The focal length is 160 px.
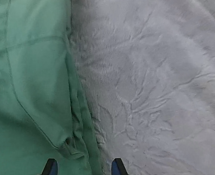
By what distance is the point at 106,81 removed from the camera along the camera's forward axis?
15.6cm

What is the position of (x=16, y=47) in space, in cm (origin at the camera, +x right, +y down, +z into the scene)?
(-8.8, -4.5, 13.7)

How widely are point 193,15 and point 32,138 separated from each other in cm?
24.6

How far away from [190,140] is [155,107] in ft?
0.16

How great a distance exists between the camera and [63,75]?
0.13 meters

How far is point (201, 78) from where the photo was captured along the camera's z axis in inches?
5.92

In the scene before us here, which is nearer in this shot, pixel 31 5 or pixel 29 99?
pixel 29 99

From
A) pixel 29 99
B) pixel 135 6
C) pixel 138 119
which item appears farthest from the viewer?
pixel 135 6

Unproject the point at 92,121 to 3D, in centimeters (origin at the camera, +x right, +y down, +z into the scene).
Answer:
(-1.5, 3.3, 15.3)

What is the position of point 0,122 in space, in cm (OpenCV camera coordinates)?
(-10.6, 3.1, 12.9)

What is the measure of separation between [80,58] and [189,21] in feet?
0.48

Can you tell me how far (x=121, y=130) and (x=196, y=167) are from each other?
0.09 meters

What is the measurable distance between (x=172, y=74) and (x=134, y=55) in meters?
0.04

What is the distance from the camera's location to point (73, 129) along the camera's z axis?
0.454 ft

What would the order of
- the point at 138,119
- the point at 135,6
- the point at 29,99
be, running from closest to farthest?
the point at 29,99 < the point at 138,119 < the point at 135,6

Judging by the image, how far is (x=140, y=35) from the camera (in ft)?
0.55

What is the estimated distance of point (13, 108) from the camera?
124 millimetres

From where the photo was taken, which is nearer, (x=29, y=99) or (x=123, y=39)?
(x=29, y=99)

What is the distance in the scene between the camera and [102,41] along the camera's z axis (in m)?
0.17

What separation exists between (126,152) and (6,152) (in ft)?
0.40

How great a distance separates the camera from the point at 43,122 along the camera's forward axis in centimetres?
11.8

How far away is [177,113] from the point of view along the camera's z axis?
0.478 feet
